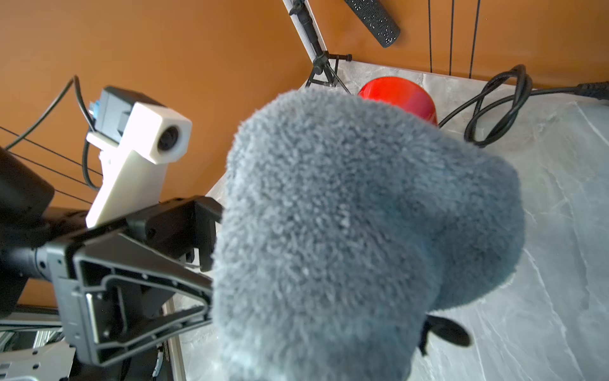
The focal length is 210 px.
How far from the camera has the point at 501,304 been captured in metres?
0.234

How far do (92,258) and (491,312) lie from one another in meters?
0.357

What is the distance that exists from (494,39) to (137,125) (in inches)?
19.01

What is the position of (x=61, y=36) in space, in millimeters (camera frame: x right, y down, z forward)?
(-429, -253, 386)

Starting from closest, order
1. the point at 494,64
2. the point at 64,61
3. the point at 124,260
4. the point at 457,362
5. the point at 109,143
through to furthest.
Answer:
1. the point at 124,260
2. the point at 109,143
3. the point at 457,362
4. the point at 494,64
5. the point at 64,61

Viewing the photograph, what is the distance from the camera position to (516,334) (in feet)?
0.718

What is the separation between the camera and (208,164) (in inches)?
24.84

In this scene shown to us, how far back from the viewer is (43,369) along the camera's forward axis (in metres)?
0.293

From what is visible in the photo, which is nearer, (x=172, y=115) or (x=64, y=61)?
(x=172, y=115)

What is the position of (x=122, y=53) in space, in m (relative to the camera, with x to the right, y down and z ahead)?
(-0.360, -0.253, 0.437)

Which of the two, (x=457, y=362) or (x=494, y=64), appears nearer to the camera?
(x=457, y=362)

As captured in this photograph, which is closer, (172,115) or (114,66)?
(172,115)

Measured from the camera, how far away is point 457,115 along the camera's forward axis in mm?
354

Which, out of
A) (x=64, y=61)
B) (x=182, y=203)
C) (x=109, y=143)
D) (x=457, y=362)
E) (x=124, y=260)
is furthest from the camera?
(x=64, y=61)

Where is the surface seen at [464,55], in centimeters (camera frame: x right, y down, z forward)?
(29.5, -21.5, 37.6)

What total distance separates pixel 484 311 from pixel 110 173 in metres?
0.371

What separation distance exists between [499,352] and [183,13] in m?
0.724

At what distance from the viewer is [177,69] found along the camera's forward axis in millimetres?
496

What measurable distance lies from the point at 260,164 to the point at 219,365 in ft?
1.452

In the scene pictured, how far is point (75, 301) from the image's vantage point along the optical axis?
11.6 cm

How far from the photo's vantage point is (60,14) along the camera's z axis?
0.375 meters

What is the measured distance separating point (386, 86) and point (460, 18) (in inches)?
11.03

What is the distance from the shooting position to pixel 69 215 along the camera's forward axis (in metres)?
0.164
